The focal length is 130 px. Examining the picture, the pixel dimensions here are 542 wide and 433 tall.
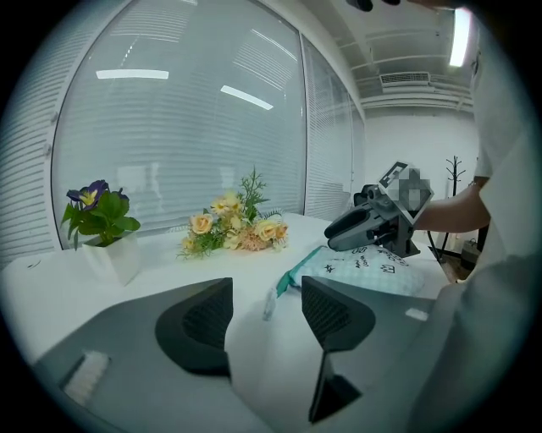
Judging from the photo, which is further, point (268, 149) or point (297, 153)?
point (297, 153)

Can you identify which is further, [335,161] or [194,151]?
[335,161]

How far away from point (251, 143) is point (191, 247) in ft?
1.493

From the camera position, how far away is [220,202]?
0.213 meters

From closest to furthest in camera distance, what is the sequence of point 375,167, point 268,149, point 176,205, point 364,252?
1. point 364,252
2. point 176,205
3. point 268,149
4. point 375,167

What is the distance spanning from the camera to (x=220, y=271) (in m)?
0.185

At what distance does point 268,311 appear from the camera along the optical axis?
0.117 meters

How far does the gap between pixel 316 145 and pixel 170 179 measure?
2.791 feet

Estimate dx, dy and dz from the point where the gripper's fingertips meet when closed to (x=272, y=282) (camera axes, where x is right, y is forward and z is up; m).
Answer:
(-0.006, 0.062, -0.043)

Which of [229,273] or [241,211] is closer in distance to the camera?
[229,273]

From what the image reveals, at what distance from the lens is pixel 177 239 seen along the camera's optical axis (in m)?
0.284

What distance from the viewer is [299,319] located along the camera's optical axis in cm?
10.9

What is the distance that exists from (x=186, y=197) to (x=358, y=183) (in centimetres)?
215.5

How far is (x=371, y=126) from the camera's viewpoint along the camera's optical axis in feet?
5.918

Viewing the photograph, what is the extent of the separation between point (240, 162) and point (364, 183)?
2474 millimetres

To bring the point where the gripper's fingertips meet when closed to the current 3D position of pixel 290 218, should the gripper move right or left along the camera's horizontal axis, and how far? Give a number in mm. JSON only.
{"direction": "right", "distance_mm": 77}

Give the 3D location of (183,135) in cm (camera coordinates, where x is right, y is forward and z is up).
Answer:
(-27.5, 31.6, 25.1)

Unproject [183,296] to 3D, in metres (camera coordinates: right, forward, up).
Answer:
(-0.047, 0.054, -0.044)

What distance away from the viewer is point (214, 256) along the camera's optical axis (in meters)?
0.226

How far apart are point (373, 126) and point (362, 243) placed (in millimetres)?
3020

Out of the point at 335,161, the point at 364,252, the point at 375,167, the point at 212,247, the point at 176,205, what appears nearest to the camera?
the point at 364,252

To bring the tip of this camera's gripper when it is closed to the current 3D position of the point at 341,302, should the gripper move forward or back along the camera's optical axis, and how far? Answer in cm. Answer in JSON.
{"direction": "back", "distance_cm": 5.5}

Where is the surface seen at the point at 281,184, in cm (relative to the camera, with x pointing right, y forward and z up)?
(5.4, 63.9, 15.7)

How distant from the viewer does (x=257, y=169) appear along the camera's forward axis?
20.82 inches

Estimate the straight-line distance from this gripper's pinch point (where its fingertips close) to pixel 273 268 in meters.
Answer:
0.101

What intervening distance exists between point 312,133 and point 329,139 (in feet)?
0.866

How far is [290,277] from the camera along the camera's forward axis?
0.165 metres
